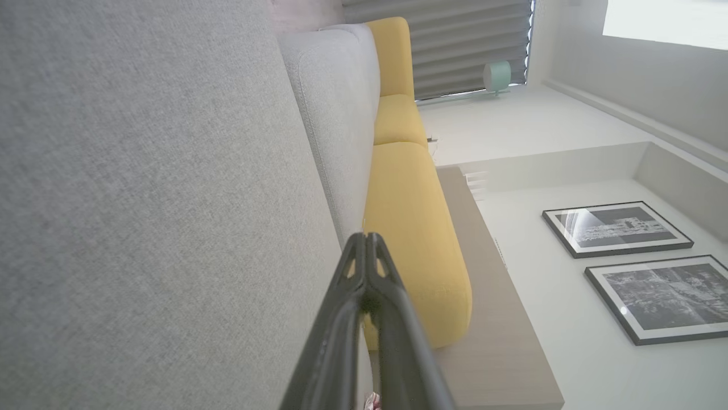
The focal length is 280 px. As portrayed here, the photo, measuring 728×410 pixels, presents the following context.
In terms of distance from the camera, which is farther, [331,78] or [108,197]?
[331,78]

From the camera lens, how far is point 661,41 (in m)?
1.833

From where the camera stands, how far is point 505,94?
3.219 meters

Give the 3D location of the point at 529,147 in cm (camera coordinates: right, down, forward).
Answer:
(119.7, -50.8, 198.9)

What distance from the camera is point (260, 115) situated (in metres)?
0.257

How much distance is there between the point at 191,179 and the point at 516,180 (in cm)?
222.4

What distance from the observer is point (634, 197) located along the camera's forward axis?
176.0cm

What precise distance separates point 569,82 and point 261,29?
3809 mm

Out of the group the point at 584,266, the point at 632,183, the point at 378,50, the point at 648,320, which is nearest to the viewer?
the point at 648,320

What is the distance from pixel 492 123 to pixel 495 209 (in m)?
1.036

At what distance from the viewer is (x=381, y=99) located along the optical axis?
2.548 metres

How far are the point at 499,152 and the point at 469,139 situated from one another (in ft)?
1.160

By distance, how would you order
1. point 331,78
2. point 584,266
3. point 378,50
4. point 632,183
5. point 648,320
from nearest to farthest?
point 331,78
point 648,320
point 584,266
point 632,183
point 378,50

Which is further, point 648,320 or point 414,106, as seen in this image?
point 414,106

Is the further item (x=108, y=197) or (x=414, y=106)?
(x=414, y=106)

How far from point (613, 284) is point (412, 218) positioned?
107.0 cm

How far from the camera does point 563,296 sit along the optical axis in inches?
50.48

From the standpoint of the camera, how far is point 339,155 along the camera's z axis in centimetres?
65.7

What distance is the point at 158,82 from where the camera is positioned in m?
0.150

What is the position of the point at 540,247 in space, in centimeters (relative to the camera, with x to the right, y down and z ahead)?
(100.2, 17.4, 155.8)

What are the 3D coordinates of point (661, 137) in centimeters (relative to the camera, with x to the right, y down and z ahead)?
(205.2, -55.0, 180.6)

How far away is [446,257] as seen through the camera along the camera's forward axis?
2.781 ft

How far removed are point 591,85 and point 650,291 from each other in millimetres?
2384
